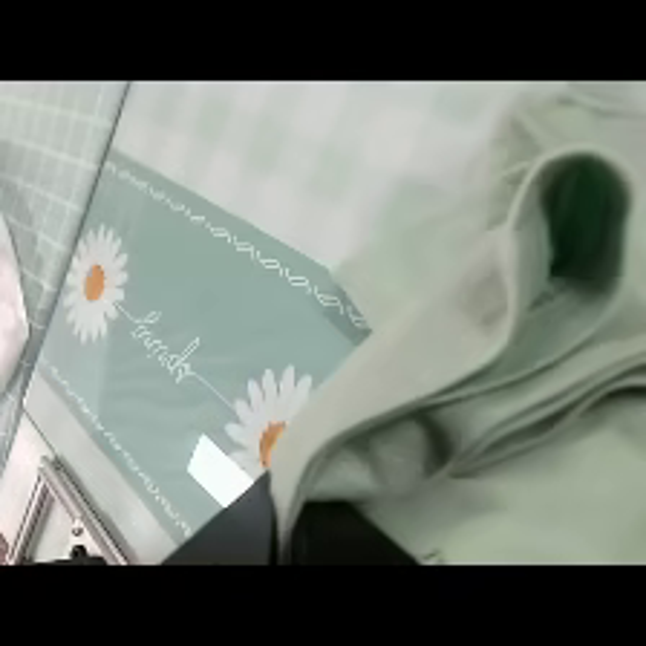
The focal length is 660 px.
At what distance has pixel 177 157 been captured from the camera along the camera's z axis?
61.3 centimetres

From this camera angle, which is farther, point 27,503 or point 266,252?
point 27,503

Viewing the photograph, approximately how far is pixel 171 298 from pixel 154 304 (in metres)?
0.027

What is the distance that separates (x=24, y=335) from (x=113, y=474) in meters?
0.258

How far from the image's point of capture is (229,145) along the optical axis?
1.839 feet

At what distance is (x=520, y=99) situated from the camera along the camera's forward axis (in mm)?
379

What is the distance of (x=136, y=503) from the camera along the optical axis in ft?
2.010

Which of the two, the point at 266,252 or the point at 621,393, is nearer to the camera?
the point at 621,393

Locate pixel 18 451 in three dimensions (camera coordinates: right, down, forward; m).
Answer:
(-0.319, 0.113, 0.806)

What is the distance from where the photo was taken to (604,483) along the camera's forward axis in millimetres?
315

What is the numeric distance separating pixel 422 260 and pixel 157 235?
0.306 meters

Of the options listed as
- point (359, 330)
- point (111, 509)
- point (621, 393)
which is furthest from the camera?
point (111, 509)

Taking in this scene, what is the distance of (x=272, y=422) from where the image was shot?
49.8 centimetres

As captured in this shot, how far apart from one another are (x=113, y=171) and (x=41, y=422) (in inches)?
11.82

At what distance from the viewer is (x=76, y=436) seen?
2.325 feet

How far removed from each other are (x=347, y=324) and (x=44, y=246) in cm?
48.3

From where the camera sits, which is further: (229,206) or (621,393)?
(229,206)

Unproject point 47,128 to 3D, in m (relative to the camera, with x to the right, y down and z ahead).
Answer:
(-0.283, -0.281, 0.806)

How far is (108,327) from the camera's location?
0.679 m

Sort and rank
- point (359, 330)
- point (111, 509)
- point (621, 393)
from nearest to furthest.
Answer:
point (621, 393) → point (359, 330) → point (111, 509)

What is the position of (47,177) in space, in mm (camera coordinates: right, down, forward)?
(-281, -219, 799)

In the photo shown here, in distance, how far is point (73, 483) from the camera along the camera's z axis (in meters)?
0.703

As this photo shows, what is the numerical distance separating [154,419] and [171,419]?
0.087ft
